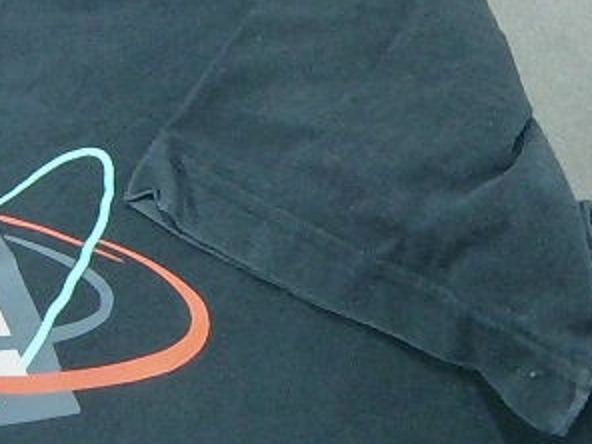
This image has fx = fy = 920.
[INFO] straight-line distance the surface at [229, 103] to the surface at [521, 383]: 0.154 metres
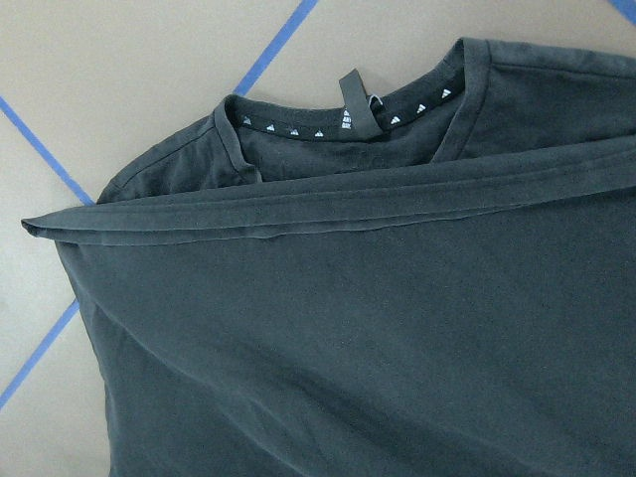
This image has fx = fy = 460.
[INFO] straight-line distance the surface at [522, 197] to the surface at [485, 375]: 0.122 metres
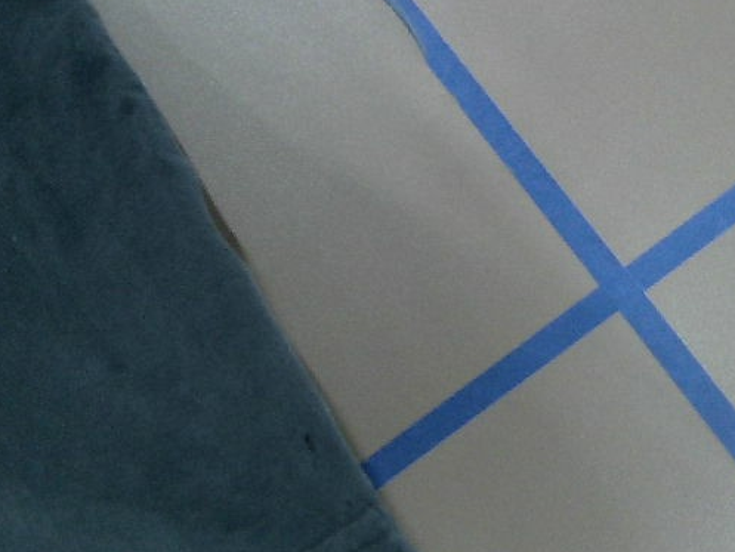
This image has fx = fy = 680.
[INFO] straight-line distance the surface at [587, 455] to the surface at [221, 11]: 0.199 metres
